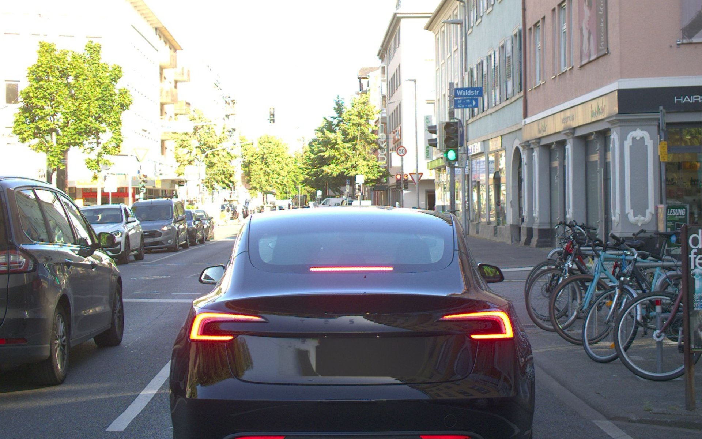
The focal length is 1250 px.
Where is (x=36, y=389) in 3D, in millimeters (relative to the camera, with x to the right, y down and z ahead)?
(-2459, 1365, 9873)

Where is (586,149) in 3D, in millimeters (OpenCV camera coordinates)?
(6118, -1686, 32269)

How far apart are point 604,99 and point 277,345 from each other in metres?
25.1

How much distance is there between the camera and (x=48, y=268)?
9641 mm

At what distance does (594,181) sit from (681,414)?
2408 centimetres

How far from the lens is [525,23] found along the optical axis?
138ft

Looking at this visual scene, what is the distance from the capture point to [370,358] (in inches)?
225

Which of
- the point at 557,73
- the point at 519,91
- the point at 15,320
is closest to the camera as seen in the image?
the point at 15,320

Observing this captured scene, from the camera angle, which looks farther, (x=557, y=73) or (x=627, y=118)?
(x=557, y=73)

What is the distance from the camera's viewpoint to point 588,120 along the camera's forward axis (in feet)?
102

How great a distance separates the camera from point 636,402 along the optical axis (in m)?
9.22

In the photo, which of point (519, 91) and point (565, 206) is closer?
point (565, 206)

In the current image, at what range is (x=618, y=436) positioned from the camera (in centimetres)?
799

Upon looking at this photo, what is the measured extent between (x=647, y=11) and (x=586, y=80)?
515cm

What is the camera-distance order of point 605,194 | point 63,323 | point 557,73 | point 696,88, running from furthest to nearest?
point 557,73 > point 605,194 > point 696,88 > point 63,323

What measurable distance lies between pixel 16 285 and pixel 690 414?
4.90 m

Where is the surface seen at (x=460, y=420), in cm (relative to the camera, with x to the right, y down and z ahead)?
(50, 91, 561)

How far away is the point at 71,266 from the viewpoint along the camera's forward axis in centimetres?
1025

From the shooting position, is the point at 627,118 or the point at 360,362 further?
the point at 627,118

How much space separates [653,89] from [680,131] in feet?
3.65

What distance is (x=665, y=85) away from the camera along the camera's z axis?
88.4 feet

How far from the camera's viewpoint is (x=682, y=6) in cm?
2686

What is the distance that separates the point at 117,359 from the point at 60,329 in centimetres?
201
